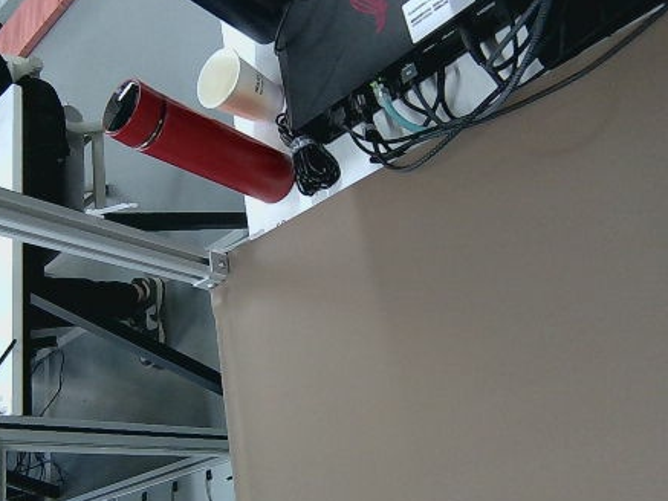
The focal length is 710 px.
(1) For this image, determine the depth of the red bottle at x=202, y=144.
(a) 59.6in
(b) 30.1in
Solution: (b)
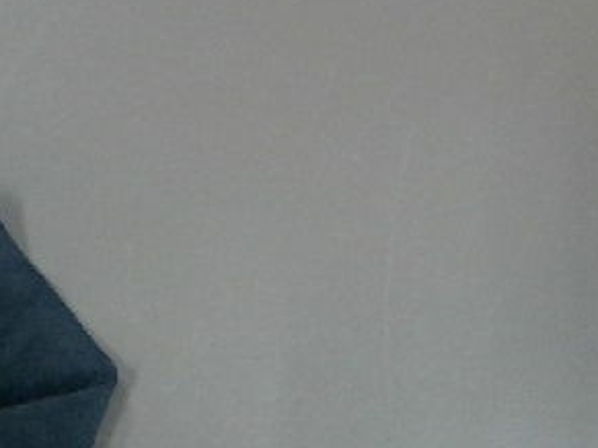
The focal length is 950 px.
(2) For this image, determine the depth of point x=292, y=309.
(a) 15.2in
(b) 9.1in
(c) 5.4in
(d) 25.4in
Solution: (b)
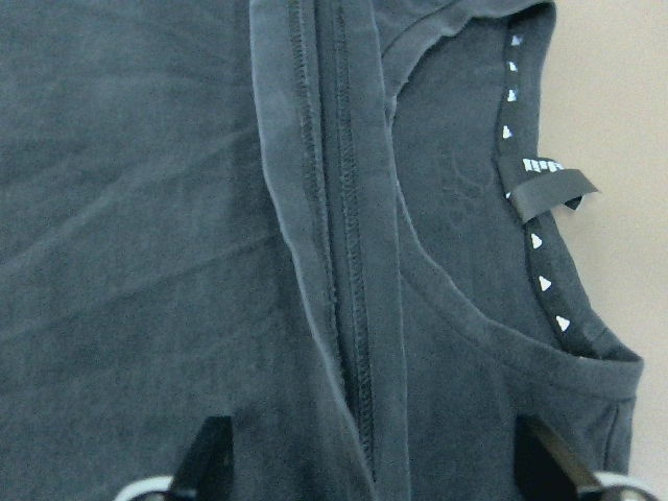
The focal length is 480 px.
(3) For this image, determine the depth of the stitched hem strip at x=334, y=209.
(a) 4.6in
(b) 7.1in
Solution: (b)
